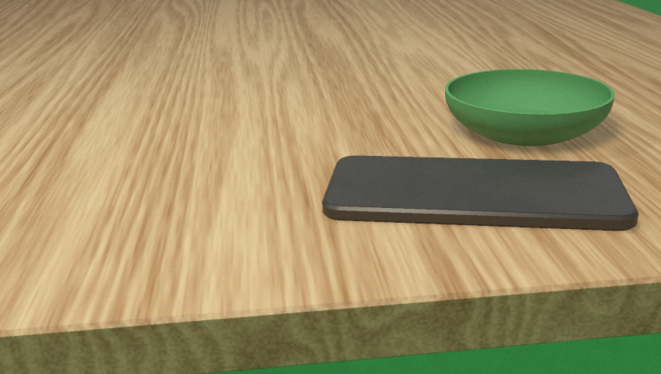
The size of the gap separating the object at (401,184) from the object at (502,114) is 0.9 inches.
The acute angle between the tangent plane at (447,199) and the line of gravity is 90 deg.
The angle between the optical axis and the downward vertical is 67 deg.
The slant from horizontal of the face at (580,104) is 47 deg.
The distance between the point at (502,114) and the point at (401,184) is 3.5 inches.
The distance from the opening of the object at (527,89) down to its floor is 1.0 inches.
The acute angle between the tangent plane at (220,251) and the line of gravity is 90 deg.
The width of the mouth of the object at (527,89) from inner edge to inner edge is 4.1 inches.
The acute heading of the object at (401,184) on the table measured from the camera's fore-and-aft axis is 81 deg.
